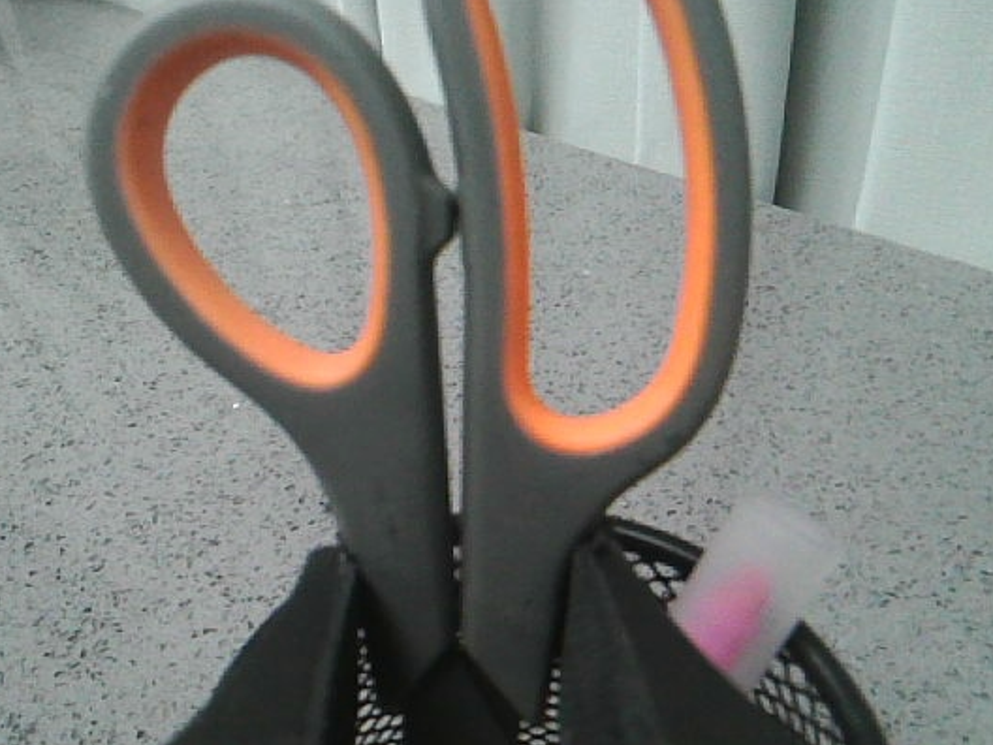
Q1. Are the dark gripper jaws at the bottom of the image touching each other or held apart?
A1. Held apart

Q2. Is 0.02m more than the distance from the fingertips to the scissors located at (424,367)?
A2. no

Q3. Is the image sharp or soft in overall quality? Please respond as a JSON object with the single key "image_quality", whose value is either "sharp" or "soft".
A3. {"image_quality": "soft"}

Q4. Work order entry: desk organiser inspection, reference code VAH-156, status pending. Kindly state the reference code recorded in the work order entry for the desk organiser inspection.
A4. The recorded reference code is VAH-156.

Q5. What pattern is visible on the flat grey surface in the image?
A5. Small dark speckles

